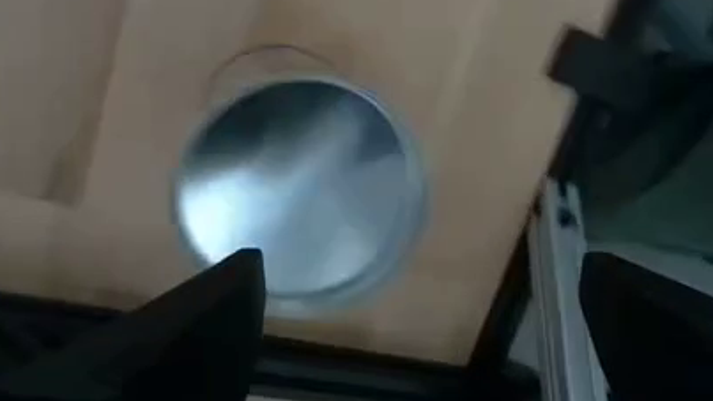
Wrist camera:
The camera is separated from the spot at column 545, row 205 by 27.7 centimetres.
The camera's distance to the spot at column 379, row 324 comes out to 28.7 centimetres.
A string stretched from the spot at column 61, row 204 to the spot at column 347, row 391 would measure 15.4 centimetres.
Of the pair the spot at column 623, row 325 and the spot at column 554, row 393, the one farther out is the spot at column 554, row 393.
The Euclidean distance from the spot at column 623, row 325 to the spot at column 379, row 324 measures 20.4 centimetres.
